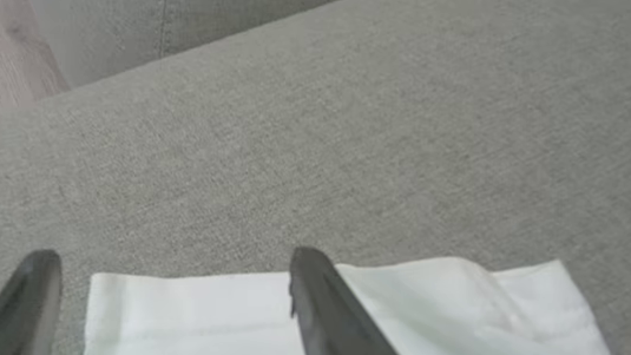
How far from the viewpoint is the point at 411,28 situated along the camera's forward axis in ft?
0.802

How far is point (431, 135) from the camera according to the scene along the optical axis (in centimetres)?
20.5

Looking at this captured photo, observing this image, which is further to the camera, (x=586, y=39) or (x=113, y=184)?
(x=586, y=39)

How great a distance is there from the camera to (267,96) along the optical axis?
0.211 metres

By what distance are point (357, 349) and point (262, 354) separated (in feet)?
0.227

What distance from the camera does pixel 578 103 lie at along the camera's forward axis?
22.2 cm

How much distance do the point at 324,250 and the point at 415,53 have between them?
0.323ft

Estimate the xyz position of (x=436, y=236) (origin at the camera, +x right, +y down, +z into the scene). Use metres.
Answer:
(0.033, 0.017, 0.177)

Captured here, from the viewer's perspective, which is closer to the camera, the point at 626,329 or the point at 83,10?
the point at 626,329

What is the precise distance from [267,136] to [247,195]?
0.027 metres

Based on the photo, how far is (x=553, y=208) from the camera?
0.622ft

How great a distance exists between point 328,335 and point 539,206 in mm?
119

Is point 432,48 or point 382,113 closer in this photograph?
point 382,113

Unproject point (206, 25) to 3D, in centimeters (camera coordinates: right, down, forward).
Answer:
(-6.9, -9.7, 37.2)

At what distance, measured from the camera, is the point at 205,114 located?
202 mm

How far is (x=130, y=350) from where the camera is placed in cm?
14.1

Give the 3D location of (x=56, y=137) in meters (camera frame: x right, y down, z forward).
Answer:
(-0.089, -0.015, 0.189)

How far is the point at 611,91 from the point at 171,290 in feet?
0.549

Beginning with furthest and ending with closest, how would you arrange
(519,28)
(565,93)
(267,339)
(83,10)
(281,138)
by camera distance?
1. (83,10)
2. (519,28)
3. (565,93)
4. (281,138)
5. (267,339)

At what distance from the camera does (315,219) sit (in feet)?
0.578

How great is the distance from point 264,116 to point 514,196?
81 millimetres

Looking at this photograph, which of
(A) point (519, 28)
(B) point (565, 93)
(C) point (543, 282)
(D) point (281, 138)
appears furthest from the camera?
(A) point (519, 28)

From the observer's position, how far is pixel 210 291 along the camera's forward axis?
0.511ft
